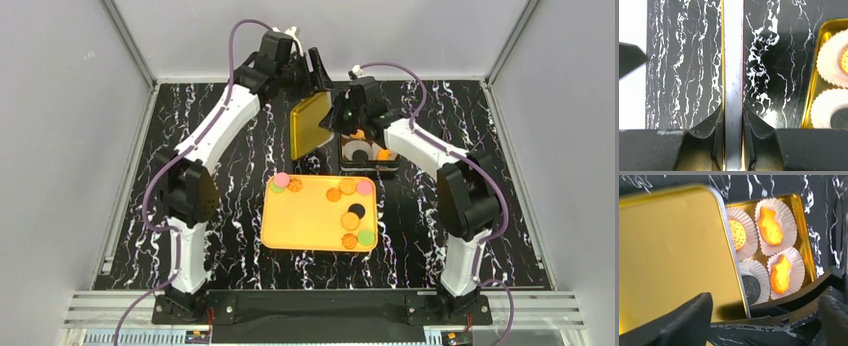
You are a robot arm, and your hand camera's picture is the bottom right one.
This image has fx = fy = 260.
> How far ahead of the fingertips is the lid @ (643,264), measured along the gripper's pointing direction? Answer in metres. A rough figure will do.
Along where the gripper points, the separation between its tips and the lid @ (643,264) is 0.07 m.
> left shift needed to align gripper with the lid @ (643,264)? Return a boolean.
True
